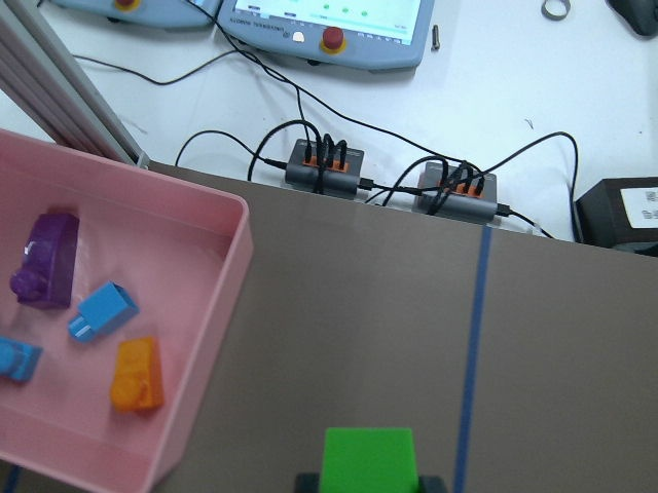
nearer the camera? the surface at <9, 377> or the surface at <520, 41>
the surface at <9, 377>
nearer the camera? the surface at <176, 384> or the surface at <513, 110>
the surface at <176, 384>
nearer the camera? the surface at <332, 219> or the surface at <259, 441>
the surface at <259, 441>
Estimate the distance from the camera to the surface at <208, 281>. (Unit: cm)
48.3 centimeters
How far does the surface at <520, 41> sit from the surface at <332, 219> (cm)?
44.4 centimeters
